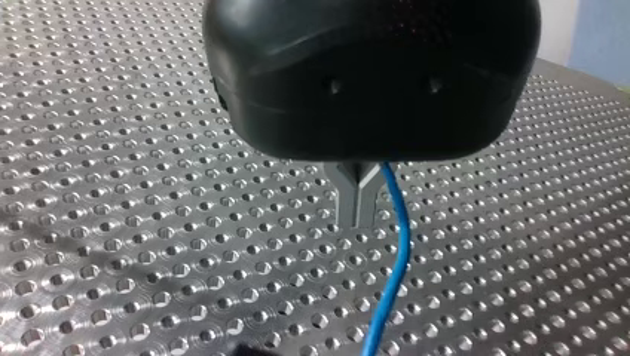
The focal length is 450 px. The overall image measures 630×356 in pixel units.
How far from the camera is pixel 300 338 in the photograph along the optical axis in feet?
0.767

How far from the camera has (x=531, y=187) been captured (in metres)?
0.386

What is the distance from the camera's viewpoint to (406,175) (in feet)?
1.178

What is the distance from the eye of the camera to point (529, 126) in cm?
47.0

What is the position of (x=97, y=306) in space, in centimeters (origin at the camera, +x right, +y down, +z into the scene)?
(-10.8, 5.8, 22.2)

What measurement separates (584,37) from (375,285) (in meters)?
0.849

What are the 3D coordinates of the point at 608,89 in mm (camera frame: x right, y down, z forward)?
(383, -131, 599)

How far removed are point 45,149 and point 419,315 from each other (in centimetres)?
25.5

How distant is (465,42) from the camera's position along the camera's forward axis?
0.076 meters

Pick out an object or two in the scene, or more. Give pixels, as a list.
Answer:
- blue cable [403,254]

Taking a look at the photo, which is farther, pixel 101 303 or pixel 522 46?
pixel 101 303

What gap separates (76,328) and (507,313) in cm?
23.9

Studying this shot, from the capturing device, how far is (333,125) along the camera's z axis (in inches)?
3.47

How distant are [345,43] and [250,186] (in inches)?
9.46

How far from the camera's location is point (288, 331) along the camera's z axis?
0.771 feet

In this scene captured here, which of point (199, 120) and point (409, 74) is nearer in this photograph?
point (409, 74)

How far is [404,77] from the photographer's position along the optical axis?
8.0 cm

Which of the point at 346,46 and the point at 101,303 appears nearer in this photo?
the point at 346,46
